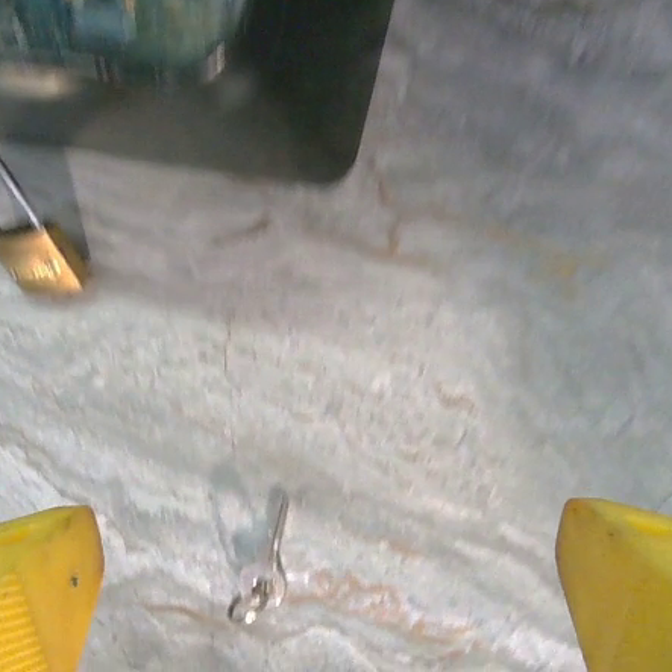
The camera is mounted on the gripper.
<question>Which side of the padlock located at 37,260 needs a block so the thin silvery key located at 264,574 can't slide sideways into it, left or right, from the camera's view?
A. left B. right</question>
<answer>B</answer>
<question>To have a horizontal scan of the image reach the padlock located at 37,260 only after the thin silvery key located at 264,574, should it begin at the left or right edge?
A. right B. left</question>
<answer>A</answer>
